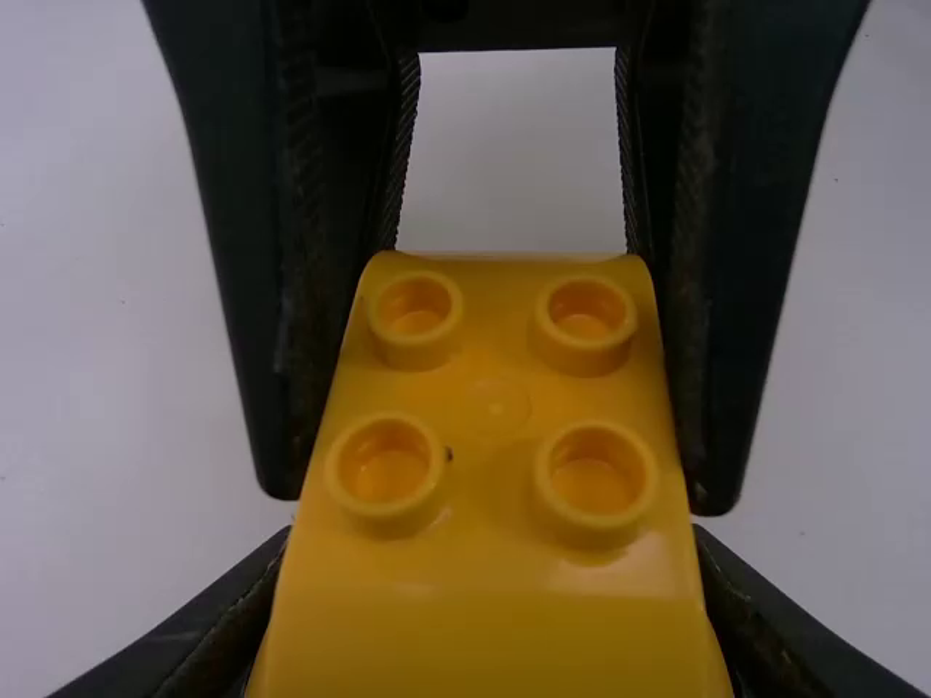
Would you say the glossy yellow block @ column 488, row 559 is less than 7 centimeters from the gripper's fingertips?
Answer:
Yes.
